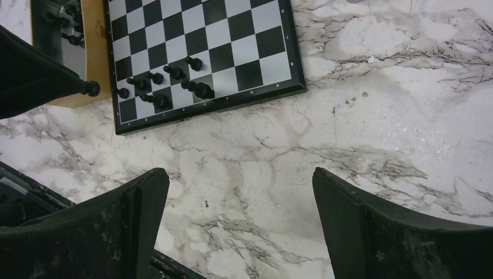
<question>Are you pointing at the board at x=233, y=33 closely enough that the miss is under 3.7 cm? Format: JSON</question>
<answer>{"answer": true}</answer>
<question>Along the direction of approach, how far does the board at x=233, y=33 lie ahead of the tips in cm? Format: JSON</question>
<answer>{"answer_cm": 22}</answer>
<question>How far ahead of your fingertips is the black pawn at x=194, y=62, counting only the way the gripper faces in cm? Format: JSON</question>
<answer>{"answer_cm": 20}</answer>
<question>Quick one: is the black pawn at x=194, y=62 leftward of the tool tip? Format: JSON</question>
<answer>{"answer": true}</answer>
